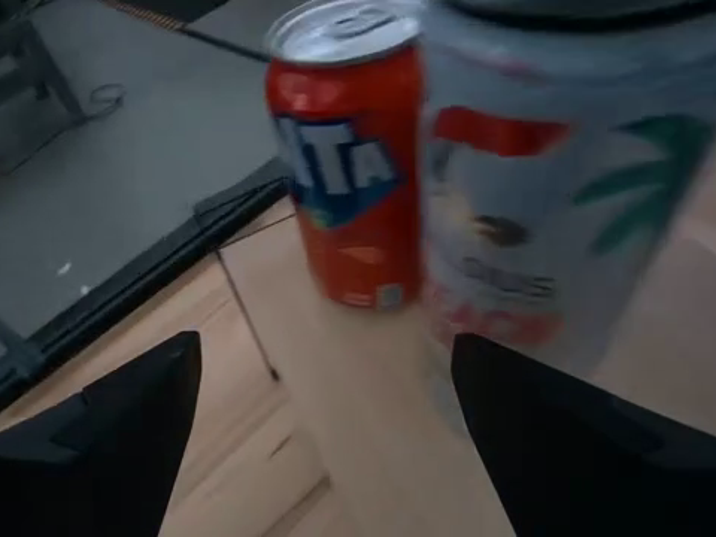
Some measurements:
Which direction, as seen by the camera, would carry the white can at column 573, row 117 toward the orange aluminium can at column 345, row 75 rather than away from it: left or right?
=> left
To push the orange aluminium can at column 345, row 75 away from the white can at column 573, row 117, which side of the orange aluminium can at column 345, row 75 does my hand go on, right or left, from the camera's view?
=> right
